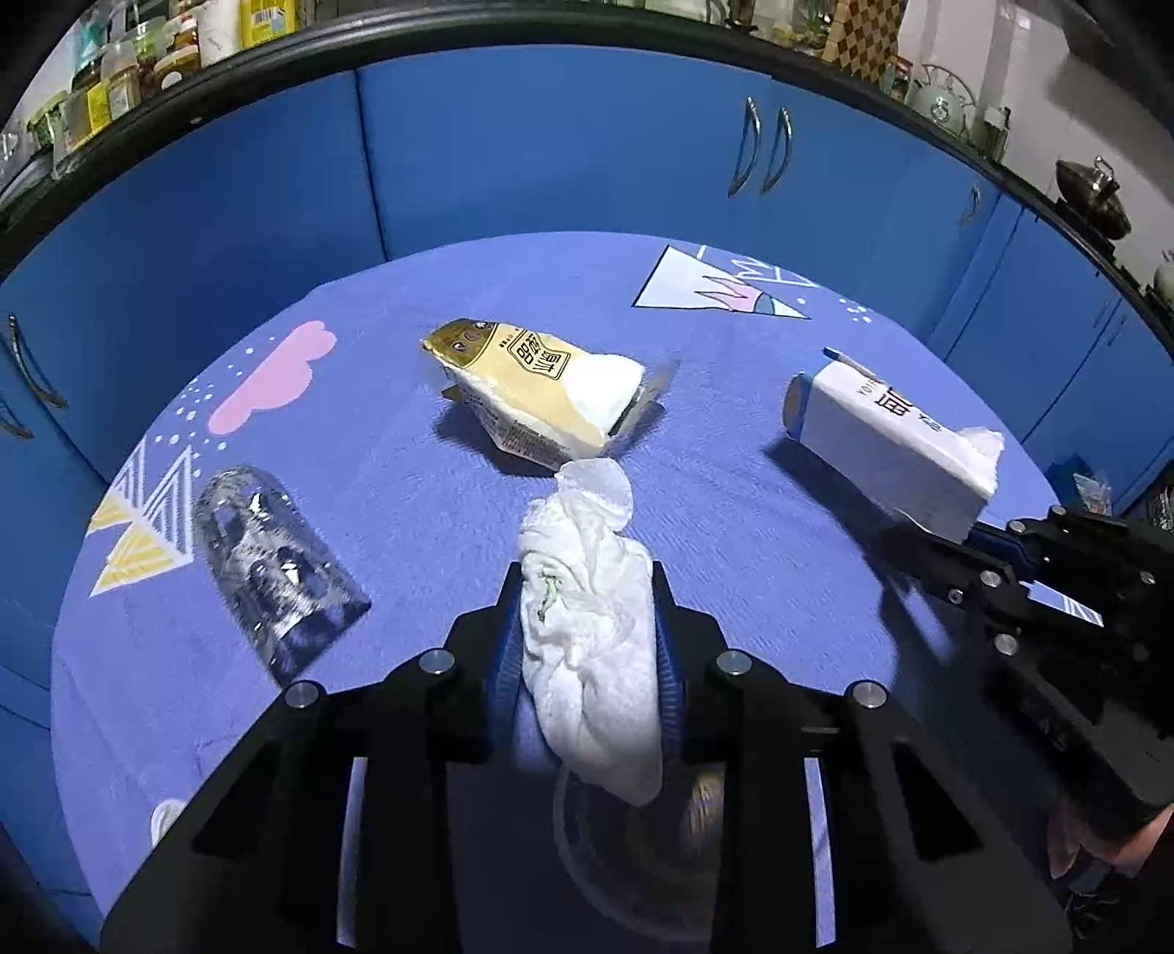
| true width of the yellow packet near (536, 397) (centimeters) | 7 |
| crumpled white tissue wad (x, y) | (588, 624) |
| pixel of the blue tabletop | (412, 500) |
